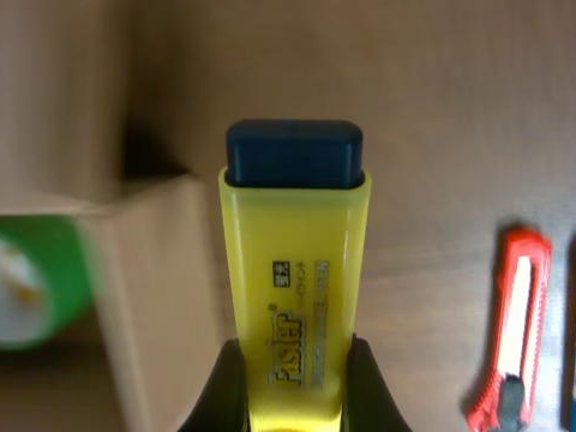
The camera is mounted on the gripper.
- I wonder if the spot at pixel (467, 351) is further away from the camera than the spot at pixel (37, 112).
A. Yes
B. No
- A.
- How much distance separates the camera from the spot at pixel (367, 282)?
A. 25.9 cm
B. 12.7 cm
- A.
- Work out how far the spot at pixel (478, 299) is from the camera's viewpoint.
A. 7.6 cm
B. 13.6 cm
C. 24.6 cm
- C.
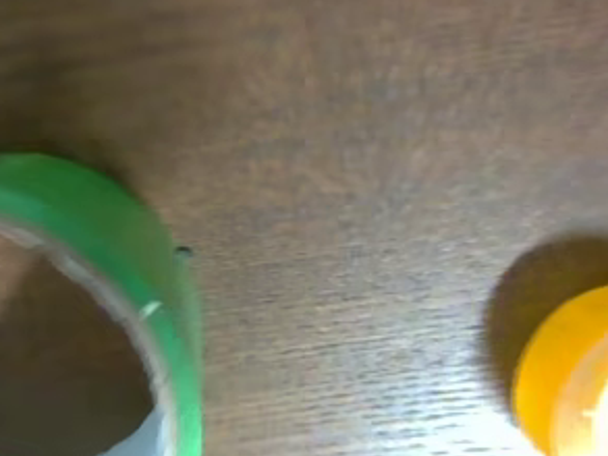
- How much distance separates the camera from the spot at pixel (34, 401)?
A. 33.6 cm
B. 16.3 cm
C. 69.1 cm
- B.
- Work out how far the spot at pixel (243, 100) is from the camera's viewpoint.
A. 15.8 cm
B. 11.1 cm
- A.
